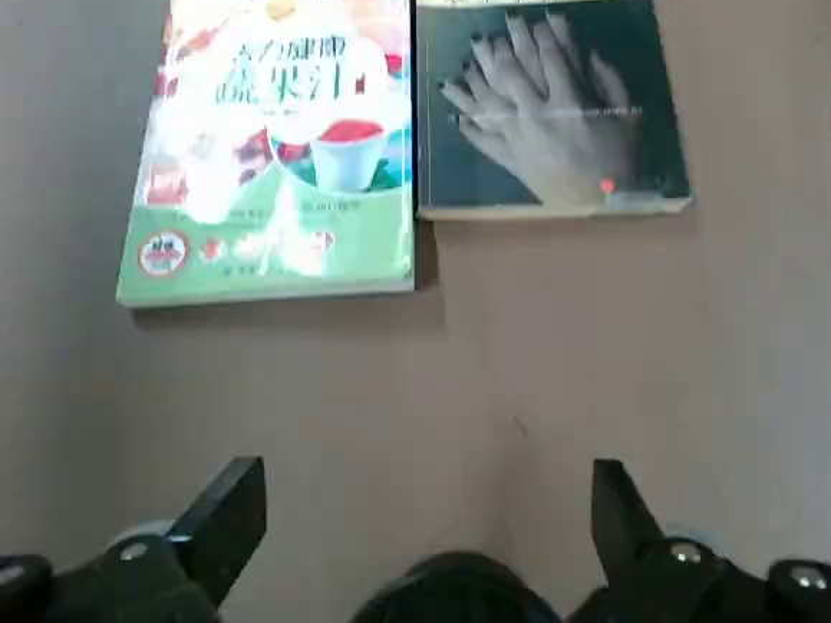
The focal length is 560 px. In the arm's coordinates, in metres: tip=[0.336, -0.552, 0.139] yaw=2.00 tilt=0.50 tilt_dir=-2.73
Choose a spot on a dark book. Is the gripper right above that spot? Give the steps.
Dark book: pixel (547, 114)
Where the gripper would land: (448, 482)
Gap right in the picture: about 0.061 m
Gap up in the picture: about 0.217 m
Picture right, in the arm's axes = (cos(yaw), sin(yaw)) = (cos(2.00), sin(2.00)) = (-0.416, 0.909)
Picture up, in the arm's axes = (-sin(yaw), cos(yaw)) = (-0.909, -0.416)
Move = gap right * picture right + gap up * picture up = 0.061 * (-0.416, 0.909) + 0.217 * (-0.909, -0.416) = (-0.223, -0.035) m
New position = tip + move = (0.336, -0.552) + (-0.223, -0.035) = (0.113, -0.587) m
Distance to move = sqrt((-0.223)^2 + (-0.035)^2) = 0.226 m
Lined up (within 0.02 m)? 0.226 >= 0.02, so no
